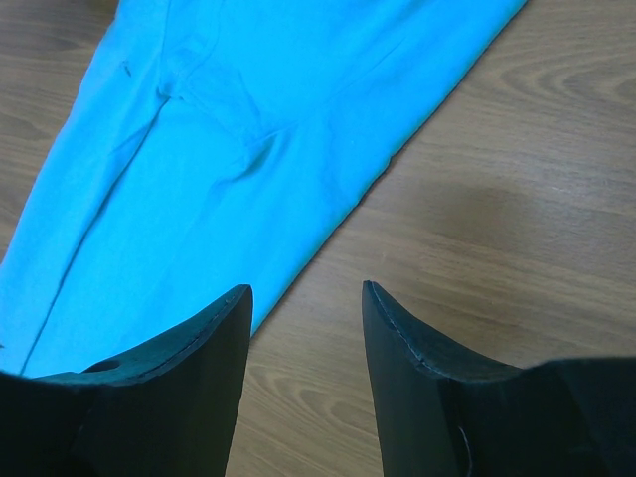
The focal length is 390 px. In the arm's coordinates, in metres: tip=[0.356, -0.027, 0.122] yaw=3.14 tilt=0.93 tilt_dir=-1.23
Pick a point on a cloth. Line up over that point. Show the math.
Cloth: pixel (233, 126)
Going straight down, the gripper lands at: (377, 269)
Offset right in the picture ≈ -0.092 m
Offset up in the picture ≈ 0.094 m
Picture right, in the arm's axes = (cos(yaw), sin(yaw)) = (cos(3.14), sin(3.14)) = (-1.000, 0.002)
Picture up, in the arm's axes = (-sin(yaw), cos(yaw)) = (-0.002, -1.000)
Move = offset right · picture right + offset up · picture up = -0.092 · (-1.000, 0.002) + 0.094 · (-0.002, -1.000) = (0.092, -0.094) m
Goal = tip + move = (0.356, -0.027) + (0.092, -0.094) = (0.448, -0.121) m
Length of the move = √(0.092² + (-0.094)²) = 0.132 m
Lined up to begin with (within 0.02 m)? 0.132 ≥ 0.02, so no
